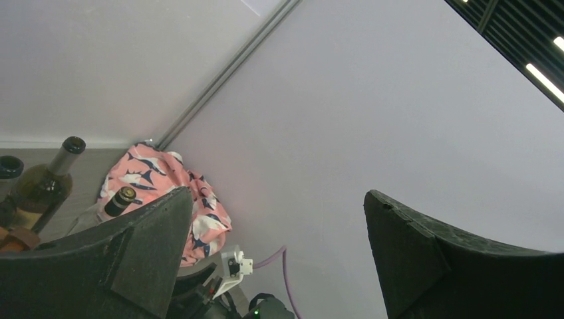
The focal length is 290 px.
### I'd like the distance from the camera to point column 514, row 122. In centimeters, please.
62.3 centimeters

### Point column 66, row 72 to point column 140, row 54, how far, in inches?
6.3 inches

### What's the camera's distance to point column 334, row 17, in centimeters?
78.7 centimeters

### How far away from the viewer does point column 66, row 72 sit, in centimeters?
62.2 centimeters

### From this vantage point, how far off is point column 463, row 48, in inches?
26.0 inches

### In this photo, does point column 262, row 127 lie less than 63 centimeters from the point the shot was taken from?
nope

